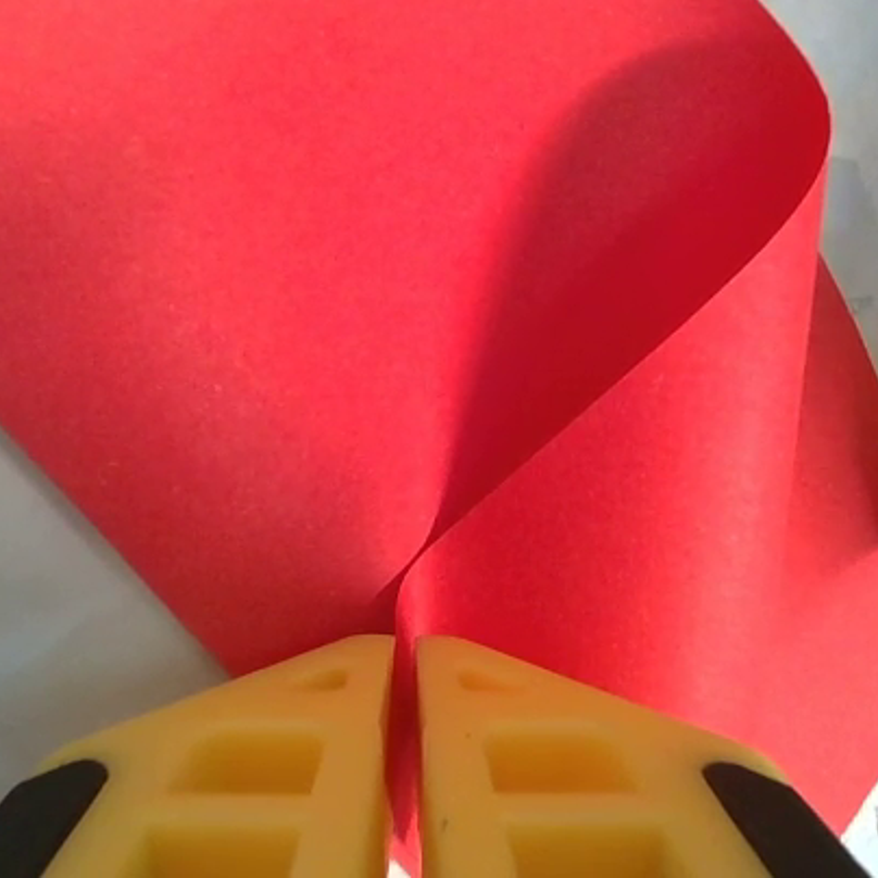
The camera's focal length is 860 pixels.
Operator: How far is the red paper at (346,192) laterally from where the fingertips are (cm)? Return JSON. Use signs: + is right.
Robot: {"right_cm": -0.6}
Operator: Relative to the claw's center line in the wrist camera, how far up or down is the red paper (cm)? Return JSON. Positive means up.
Robot: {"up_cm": 4.9}
Operator: What is the projected distance from the fingertips to the red paper along the approach direction (cm)? Return JSON.
Robot: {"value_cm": 1.9}
